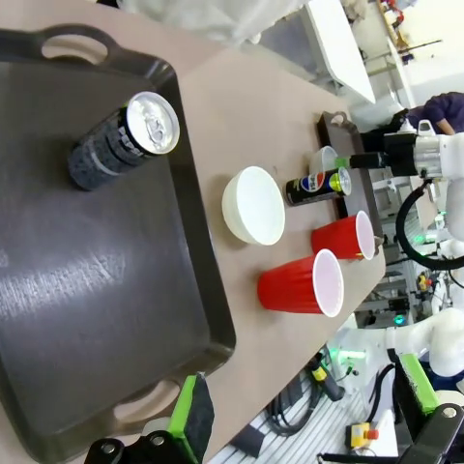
Query: Which way should the gripper drift, right or left, to bump into the red cup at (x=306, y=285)?
Result: Right.
Query: Suppose the image is mirrored so that its top and bottom trade places. Is the red cup then on the left or right side?
Result: Right.
